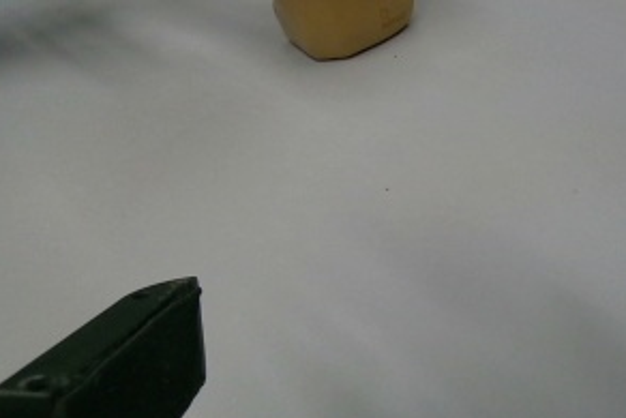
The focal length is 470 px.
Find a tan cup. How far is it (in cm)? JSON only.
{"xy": [335, 26], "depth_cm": 26.3}
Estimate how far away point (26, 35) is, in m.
0.390
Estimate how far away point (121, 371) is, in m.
0.065
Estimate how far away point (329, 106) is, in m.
0.252
